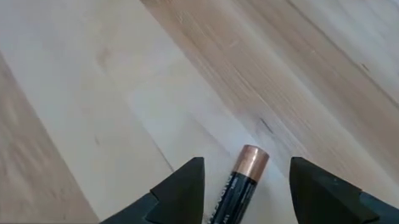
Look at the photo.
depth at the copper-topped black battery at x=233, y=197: 126 millimeters
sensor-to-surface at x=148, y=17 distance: 179 millimeters
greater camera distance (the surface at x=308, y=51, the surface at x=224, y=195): The surface at x=308, y=51
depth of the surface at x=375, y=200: 65 millimeters
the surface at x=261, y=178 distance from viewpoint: 139 millimeters
